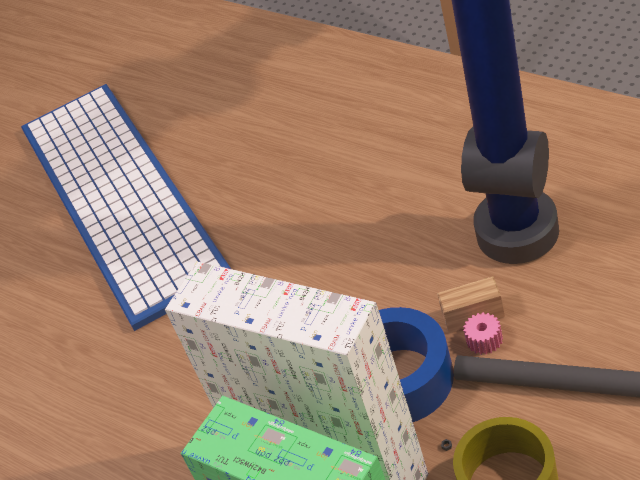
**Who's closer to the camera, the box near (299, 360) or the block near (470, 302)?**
The box

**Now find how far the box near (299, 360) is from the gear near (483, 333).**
0.31 m

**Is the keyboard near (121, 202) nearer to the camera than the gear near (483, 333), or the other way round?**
The gear

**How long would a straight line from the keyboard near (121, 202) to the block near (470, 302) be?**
0.49 m

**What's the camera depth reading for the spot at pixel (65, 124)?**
1.72 m

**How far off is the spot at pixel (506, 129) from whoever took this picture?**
1.28 m

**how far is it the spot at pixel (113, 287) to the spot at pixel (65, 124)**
0.32 m

